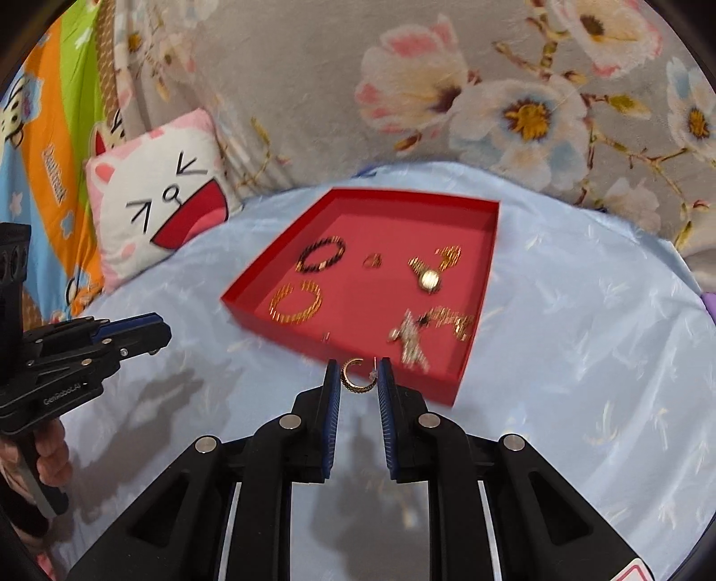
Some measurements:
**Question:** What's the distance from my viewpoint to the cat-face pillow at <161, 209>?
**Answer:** 43.0 cm

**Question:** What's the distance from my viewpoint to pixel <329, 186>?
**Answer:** 49.0 cm

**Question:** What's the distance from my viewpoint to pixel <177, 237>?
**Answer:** 46.6 cm

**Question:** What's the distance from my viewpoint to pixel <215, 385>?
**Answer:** 23.8 cm

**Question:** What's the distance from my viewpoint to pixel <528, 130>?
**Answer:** 27.8 cm

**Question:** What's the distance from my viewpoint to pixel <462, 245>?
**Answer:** 31.9 cm

